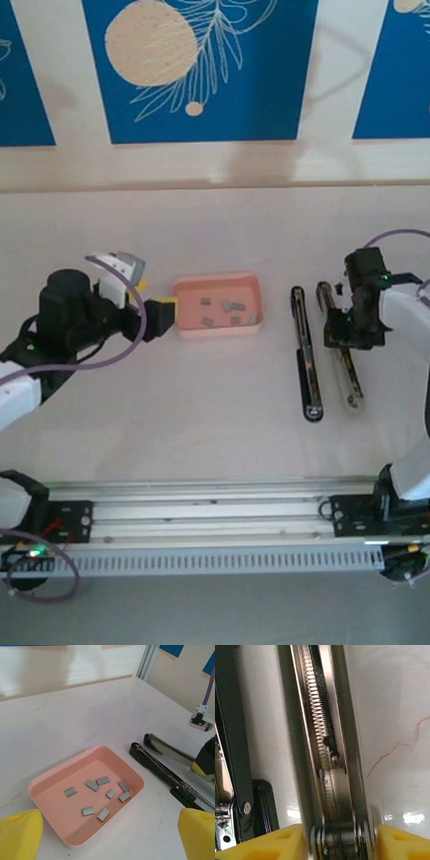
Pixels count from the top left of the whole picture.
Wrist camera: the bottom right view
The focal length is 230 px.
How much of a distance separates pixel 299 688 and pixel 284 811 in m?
0.080

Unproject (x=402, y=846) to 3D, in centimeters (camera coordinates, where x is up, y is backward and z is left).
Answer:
(-2.9, -6.9, -2.5)

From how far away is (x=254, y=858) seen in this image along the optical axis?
0.237ft

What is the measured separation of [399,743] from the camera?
115 mm

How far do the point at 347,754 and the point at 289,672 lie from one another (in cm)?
3.8

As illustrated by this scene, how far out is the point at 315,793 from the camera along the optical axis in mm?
90

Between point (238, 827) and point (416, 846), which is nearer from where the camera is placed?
point (416, 846)

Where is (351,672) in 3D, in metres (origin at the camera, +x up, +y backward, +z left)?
(0.038, -0.110, -0.014)

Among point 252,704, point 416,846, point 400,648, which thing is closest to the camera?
point 416,846

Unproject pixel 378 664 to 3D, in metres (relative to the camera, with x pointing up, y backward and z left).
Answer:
(0.042, -0.107, -0.027)

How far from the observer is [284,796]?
13.6 cm

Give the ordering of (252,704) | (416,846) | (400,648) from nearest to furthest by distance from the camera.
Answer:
(416,846) < (400,648) < (252,704)

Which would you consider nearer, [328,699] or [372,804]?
[328,699]

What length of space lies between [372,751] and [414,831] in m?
0.052

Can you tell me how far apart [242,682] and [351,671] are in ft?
0.186

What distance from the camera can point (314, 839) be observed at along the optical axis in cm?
8.9

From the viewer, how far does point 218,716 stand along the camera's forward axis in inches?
4.04

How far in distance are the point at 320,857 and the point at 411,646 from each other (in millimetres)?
99

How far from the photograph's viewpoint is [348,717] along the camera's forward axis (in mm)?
87

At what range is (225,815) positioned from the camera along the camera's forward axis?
113 mm

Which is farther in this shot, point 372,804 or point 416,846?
point 372,804

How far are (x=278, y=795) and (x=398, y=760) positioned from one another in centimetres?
7.1

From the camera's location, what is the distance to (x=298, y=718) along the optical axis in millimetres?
88
